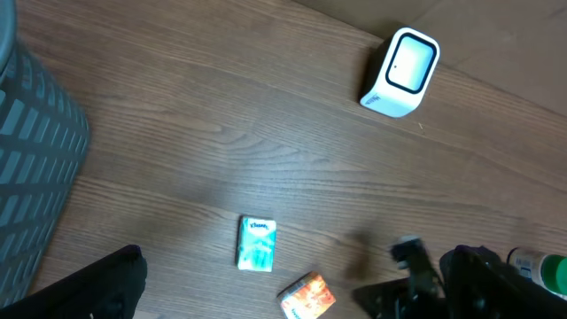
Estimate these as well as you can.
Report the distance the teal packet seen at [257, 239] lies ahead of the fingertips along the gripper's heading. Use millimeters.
About 254 mm
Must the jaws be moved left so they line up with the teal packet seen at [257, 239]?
Yes
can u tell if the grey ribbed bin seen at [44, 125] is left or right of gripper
Left
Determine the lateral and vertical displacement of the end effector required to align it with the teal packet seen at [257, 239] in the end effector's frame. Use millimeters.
Left by 40 mm, then down by 215 mm
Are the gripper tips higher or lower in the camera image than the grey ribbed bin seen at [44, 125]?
Lower
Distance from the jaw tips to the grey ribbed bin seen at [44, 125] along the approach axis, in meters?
About 0.164 m
